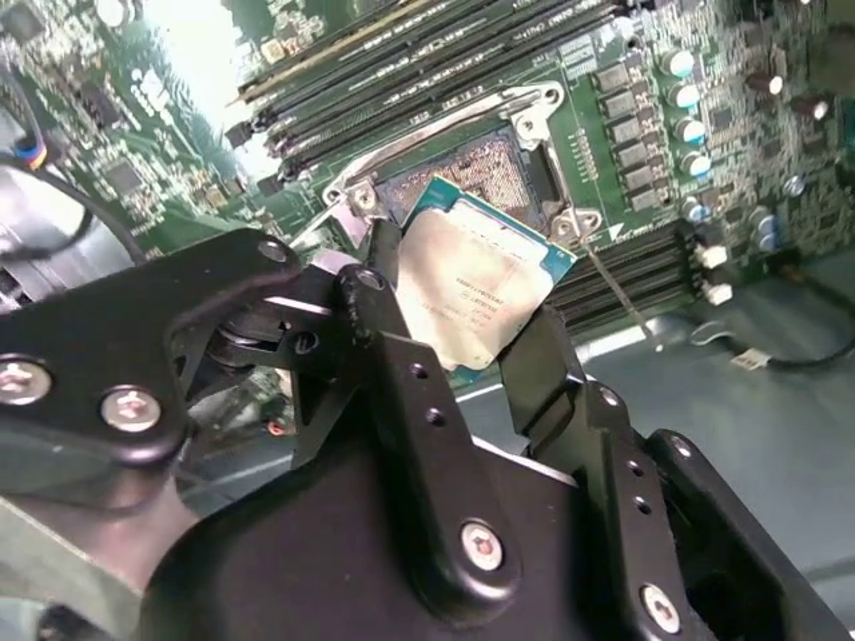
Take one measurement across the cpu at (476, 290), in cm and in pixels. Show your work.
Actual size ≈ 4.3 cm
Edges: (399, 244), (527, 321)
Size in the image = √((527 - 399)² + (321 - 244)²) = 149 px
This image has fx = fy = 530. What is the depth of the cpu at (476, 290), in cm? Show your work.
Distance = focal length × actual size / size in the image = 530 × 4.3 / 149 = 15.3 cm
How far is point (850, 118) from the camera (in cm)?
20.4
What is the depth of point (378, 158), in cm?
21.0
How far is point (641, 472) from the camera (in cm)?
9.6
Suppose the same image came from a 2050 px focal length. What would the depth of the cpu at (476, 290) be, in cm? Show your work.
Distance = focal length × actual size / size in the image = 2050 × 4.3 / 149 = 59.2 cm
